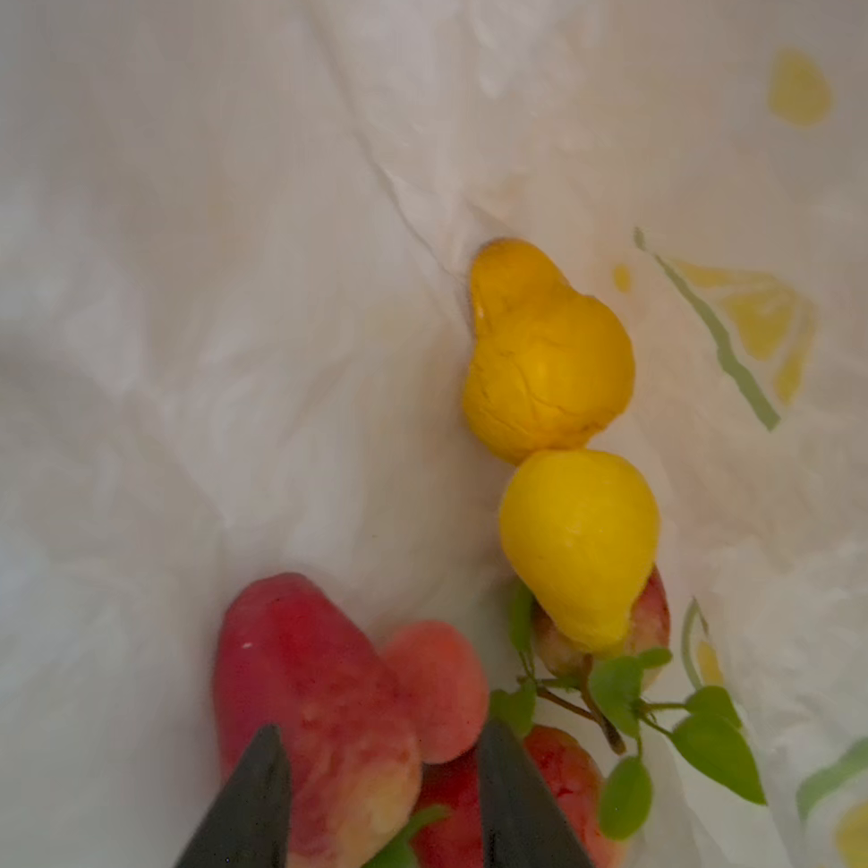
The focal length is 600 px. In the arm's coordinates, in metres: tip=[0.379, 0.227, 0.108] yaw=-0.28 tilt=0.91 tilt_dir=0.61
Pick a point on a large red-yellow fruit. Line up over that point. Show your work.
Large red-yellow fruit: pixel (305, 707)
Where the gripper would land: (163, 661)
Error right in the picture ≈ 0.018 m
Error up in the picture ≈ -0.005 m
Picture right, in the arm's axes = (cos(yaw), sin(yaw)) = (cos(-0.28), sin(-0.28)) = (0.961, -0.276)
Picture up, in the arm's axes = (-sin(yaw), cos(yaw)) = (0.276, 0.961)
Move = error right × picture right + error up × picture up = 0.018 × (0.961, -0.276) + (-0.005) × (0.276, 0.961) = (0.016, -0.010) m
Goal = tip + move = (0.379, 0.227) + (0.016, -0.010) = (0.395, 0.217) m
Length of the move = √(0.016² + (-0.010)²) = 0.019 m
Lined up to begin with (within 0.02 m)? 0.019 < 0.02, so yes
